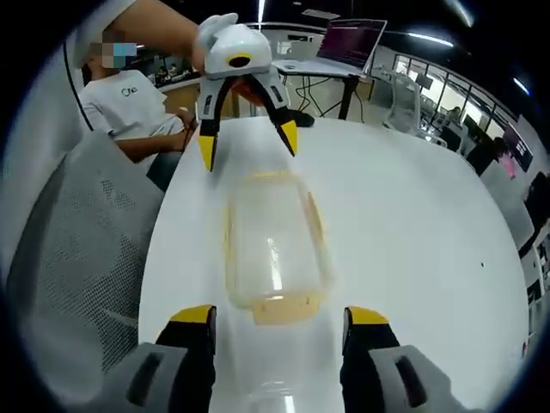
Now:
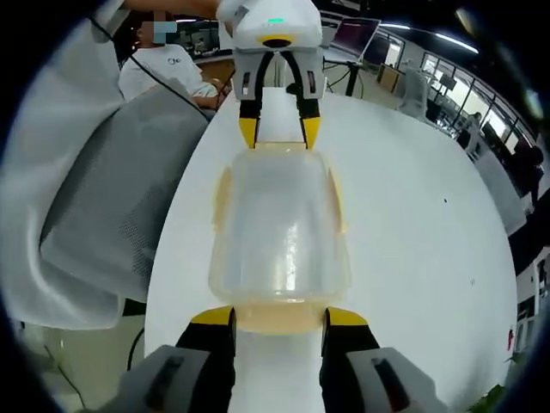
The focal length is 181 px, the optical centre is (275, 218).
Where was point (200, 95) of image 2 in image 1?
[161, 133]
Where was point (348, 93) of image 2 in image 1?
[342, 115]
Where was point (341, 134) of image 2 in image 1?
[371, 207]
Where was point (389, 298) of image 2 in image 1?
out of view
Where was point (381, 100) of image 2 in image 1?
[360, 110]
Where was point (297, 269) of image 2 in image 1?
moved
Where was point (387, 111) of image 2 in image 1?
[398, 139]
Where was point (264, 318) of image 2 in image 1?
moved
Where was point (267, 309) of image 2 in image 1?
moved
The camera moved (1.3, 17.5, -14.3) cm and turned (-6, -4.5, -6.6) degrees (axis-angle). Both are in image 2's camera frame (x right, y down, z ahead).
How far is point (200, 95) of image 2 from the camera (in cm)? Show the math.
In image 1: (161, 133)
Lens distortion: too large to triangulate
Estimated depth ≈ 68.3 cm
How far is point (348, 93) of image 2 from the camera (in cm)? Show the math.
In image 1: (342, 115)
Lens distortion: too large to triangulate
Estimated depth ≈ 72.7 cm
